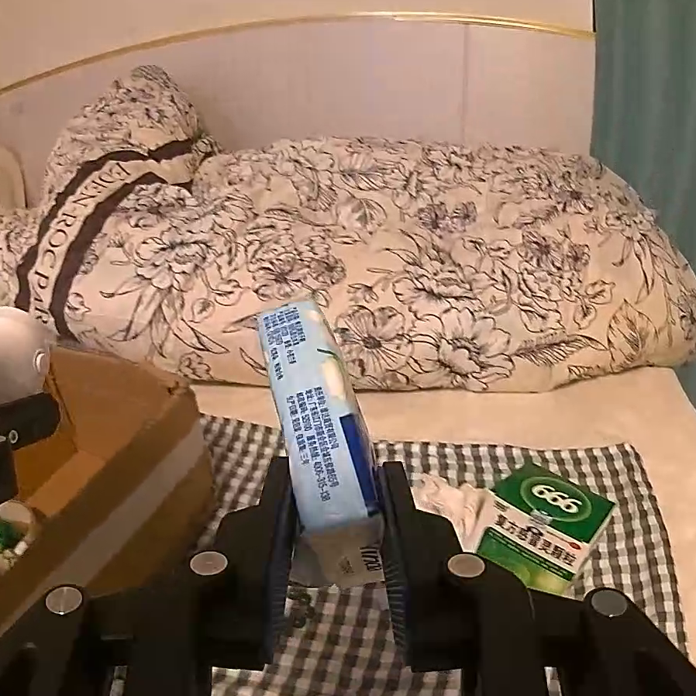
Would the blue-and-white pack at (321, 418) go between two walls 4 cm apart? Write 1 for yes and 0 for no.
1
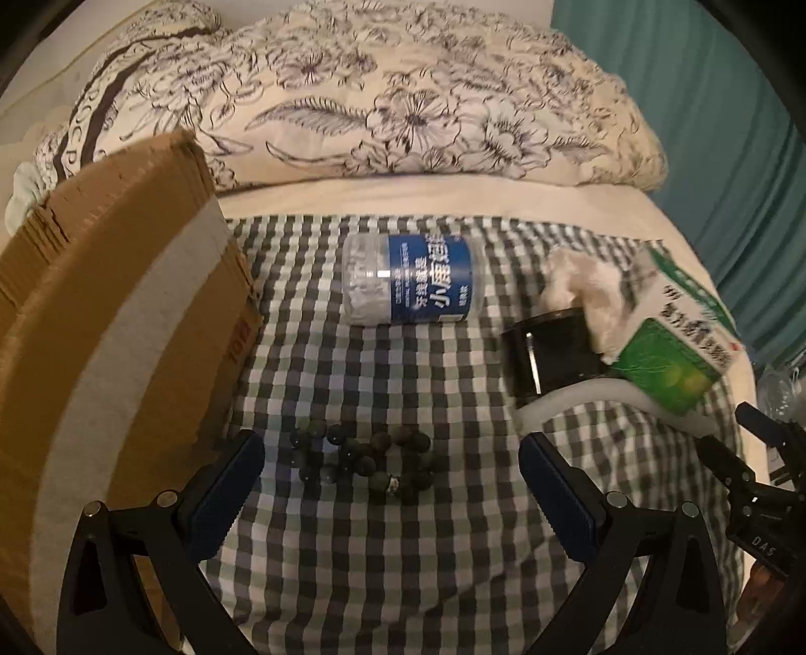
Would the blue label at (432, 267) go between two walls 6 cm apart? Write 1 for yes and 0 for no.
1
